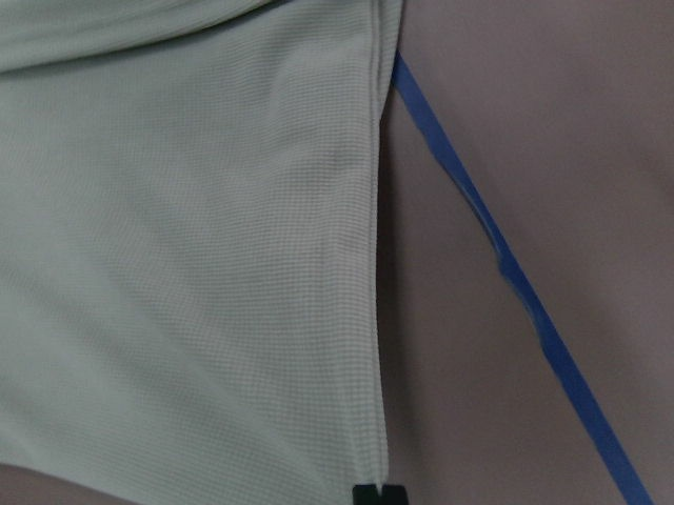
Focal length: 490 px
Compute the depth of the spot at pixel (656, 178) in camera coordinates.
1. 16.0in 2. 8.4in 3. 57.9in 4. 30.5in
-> 2
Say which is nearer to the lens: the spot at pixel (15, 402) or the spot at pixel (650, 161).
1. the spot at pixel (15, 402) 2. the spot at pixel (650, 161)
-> 2
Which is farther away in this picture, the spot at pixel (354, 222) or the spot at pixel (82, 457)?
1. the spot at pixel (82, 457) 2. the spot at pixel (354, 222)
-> 1
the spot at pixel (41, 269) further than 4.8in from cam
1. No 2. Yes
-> 2
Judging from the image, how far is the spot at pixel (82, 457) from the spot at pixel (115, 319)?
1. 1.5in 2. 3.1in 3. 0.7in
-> 2
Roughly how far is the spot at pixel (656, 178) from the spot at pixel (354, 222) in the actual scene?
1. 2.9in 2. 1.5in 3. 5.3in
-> 3
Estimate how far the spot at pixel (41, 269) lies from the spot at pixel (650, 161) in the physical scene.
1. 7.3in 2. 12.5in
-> 2
